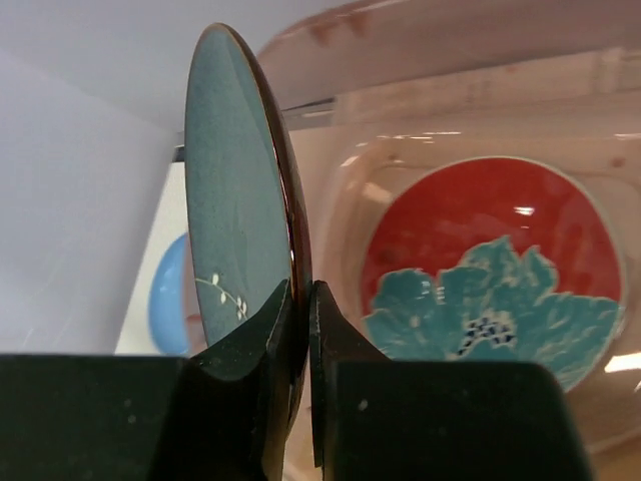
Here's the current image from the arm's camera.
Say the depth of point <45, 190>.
0.697 m.
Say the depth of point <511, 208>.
0.323 m.
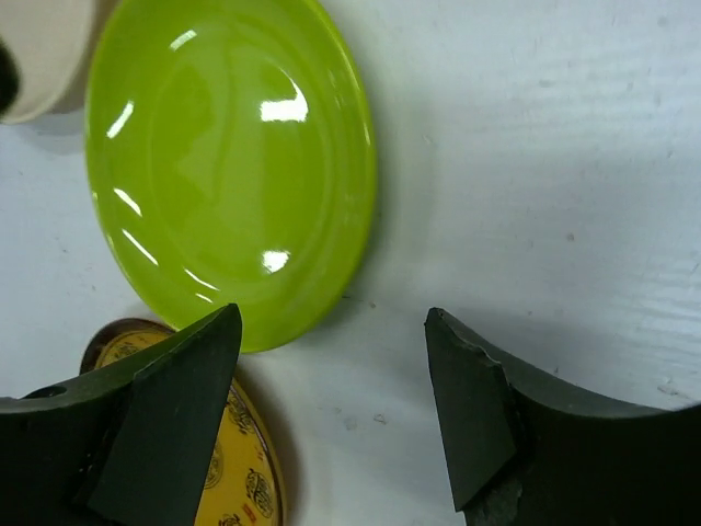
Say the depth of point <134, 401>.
0.077 m.
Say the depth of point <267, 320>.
0.170 m.
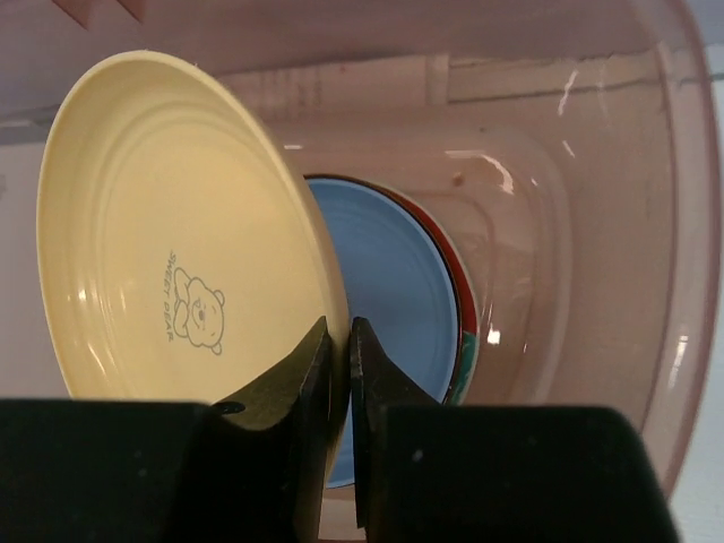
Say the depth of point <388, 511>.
0.030 m.
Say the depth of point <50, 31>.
0.271 m.
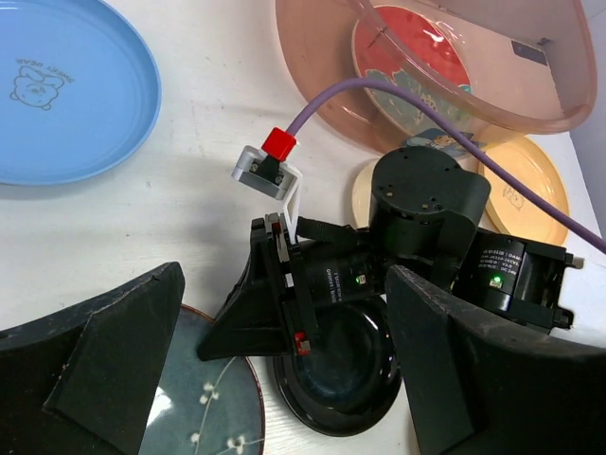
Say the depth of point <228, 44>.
0.426 m.
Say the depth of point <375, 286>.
0.282 m.
